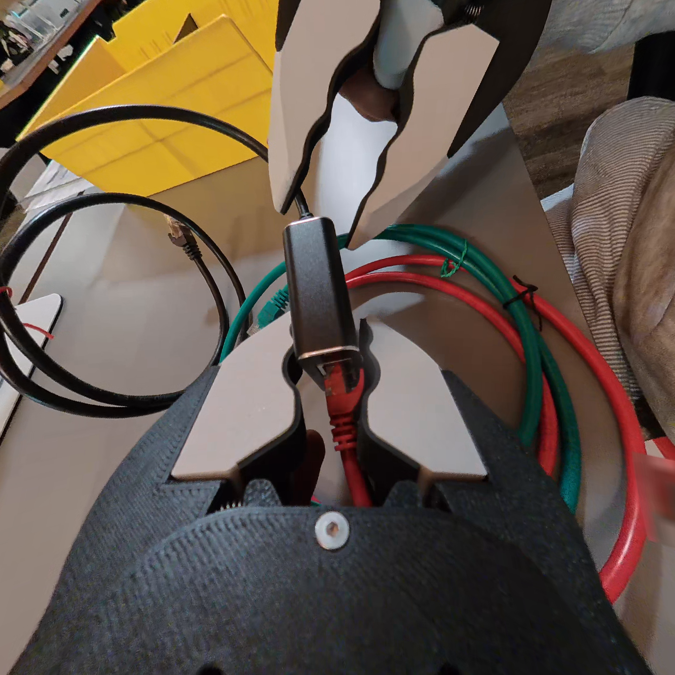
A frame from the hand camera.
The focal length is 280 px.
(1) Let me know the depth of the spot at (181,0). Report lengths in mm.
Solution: 335
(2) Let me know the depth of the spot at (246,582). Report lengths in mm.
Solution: 44
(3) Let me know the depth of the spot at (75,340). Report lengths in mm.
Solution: 299
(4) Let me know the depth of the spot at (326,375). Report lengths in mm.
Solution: 98
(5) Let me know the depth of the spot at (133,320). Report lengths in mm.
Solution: 275
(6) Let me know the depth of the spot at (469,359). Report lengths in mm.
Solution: 150
